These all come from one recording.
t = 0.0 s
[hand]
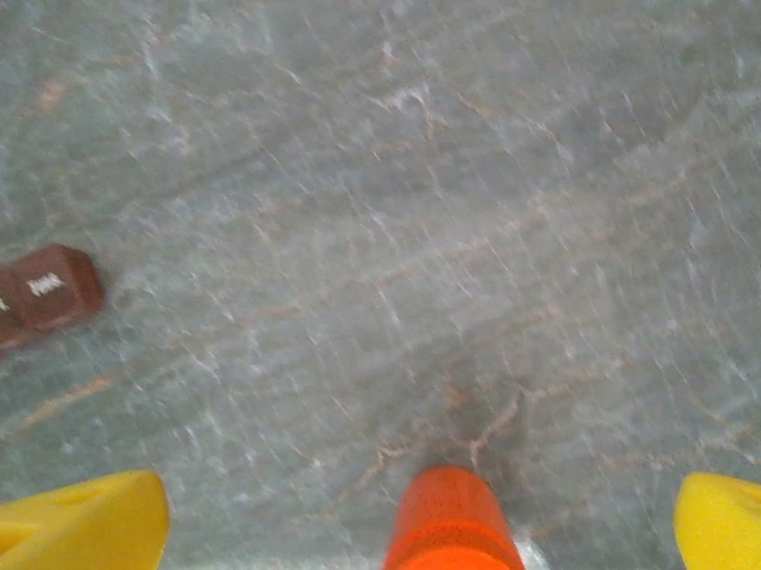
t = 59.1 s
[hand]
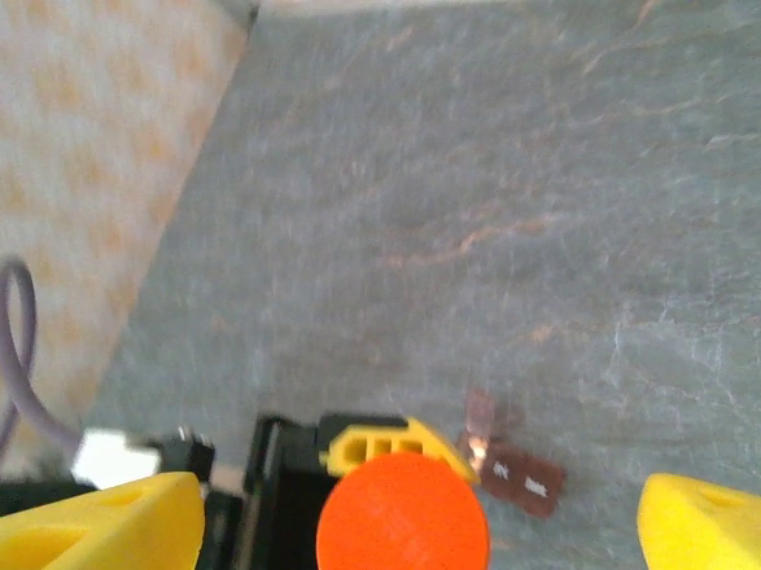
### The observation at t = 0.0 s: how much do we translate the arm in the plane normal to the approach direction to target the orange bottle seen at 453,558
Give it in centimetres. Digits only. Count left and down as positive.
[-1.0, +6.1]

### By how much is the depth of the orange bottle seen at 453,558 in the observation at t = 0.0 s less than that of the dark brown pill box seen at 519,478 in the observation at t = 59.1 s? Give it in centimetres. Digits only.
22.5

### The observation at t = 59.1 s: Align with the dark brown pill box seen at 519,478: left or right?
right

